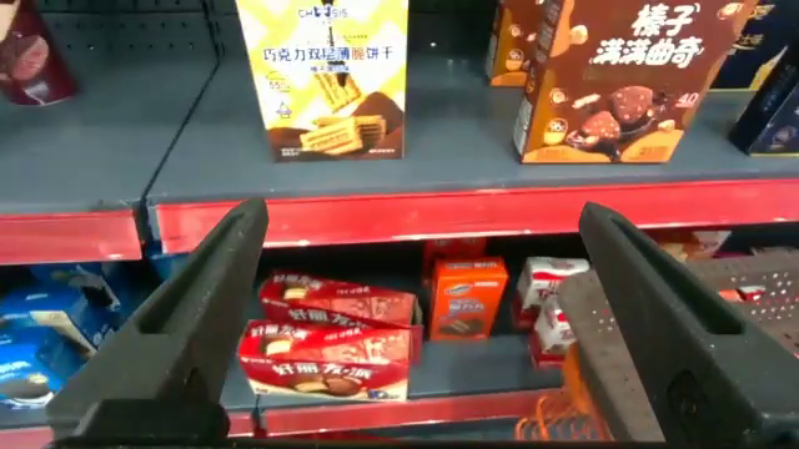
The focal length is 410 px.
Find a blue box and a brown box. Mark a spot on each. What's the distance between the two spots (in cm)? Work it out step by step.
Blue box: at (40, 359), depth: about 56.9 cm
Brown box: at (631, 55), depth: about 29.8 cm
Difference across the image: about 74.8 cm
Depth difference = 56.9 - 29.8 = 27.1 cm
Total distance = sqrt(difference across the image^2 + depth difference^2) = sqrt(74.8^2 + 27.1^2) = 79.6 cm
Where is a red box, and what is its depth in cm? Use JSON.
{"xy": [301, 359], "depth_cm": 56.3}
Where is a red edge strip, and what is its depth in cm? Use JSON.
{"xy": [93, 236], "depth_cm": 33.0}
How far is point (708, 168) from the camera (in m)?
0.366
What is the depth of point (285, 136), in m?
0.344
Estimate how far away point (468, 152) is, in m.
0.377
